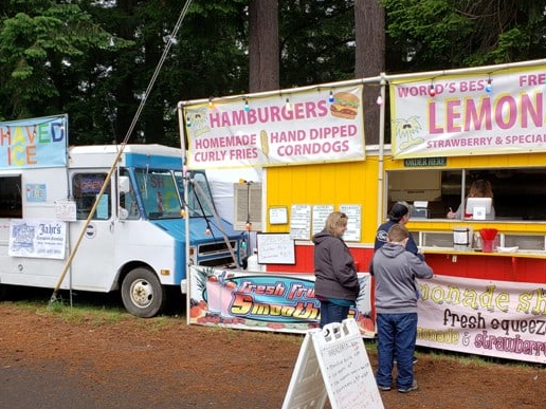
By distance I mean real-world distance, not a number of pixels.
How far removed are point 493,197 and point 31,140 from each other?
7653 millimetres

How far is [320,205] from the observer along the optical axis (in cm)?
875

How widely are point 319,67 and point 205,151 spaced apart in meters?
10.7

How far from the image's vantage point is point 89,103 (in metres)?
21.1

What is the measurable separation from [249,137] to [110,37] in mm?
8449

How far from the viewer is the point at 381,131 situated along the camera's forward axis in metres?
8.40

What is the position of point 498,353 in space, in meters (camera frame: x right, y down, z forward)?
(2.54, 1.68, 7.52)

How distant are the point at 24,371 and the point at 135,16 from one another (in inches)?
549

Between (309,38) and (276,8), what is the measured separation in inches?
187

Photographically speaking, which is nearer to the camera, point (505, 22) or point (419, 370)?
point (419, 370)

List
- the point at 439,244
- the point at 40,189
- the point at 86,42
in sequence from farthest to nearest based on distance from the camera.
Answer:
the point at 86,42 > the point at 40,189 > the point at 439,244

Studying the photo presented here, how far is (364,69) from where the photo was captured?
1349 centimetres

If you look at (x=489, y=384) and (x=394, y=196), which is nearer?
(x=489, y=384)

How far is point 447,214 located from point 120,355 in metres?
4.28

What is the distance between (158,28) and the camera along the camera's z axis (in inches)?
750

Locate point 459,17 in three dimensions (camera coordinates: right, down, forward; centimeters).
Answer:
(319, -319, 1176)

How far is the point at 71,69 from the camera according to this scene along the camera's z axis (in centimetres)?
2028

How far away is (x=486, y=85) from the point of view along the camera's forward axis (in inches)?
296

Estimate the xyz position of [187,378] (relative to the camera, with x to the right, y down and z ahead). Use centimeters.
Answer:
(-90, 184, 710)

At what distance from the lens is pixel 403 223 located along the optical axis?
7.58 metres

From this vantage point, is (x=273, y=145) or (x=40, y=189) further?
(x=40, y=189)

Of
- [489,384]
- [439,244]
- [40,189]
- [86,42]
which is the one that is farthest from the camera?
[86,42]

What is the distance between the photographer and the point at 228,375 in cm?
716
